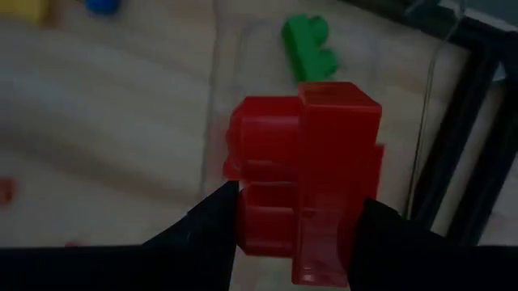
> in gripper frame, up/down to the red block at pixel (312, 170) in cm? No need to be exact.
up by 2cm
> So how far away from us is the red block at pixel (312, 170) in this picture in cm? No need to be exact.
8cm
